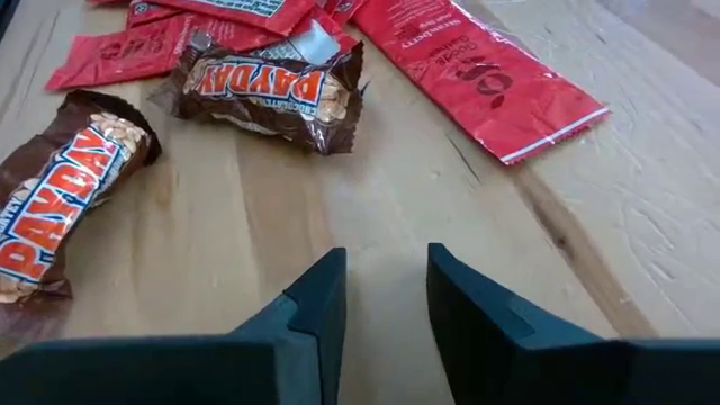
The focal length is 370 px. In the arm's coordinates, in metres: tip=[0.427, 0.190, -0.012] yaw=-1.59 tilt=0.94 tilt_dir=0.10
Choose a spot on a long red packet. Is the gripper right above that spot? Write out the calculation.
Long red packet: pixel (484, 72)
Where the gripper would land: (394, 267)
Error right in the image ≈ 0.041 m
Error up in the image ≈ 0.080 m
Image right, in the arm's axes = (cos(yaw), sin(yaw)) = (cos(-1.59), sin(-1.59)) = (-0.019, -1.000)
Image up, in the arm's axes = (-sin(yaw), cos(yaw)) = (1.000, -0.019)
Move = error right × image right + error up × image up = 0.041 × (-0.019, -1.000) + 0.080 × (1.000, -0.019) = (0.079, -0.043) m
Goal = tip + move = (0.427, 0.190) + (0.079, -0.043) = (0.506, 0.147) m
Distance to move = √(0.079² + (-0.043)²) = 0.090 m
Lined up (within 0.02 m)? 0.090 ≥ 0.02, so no
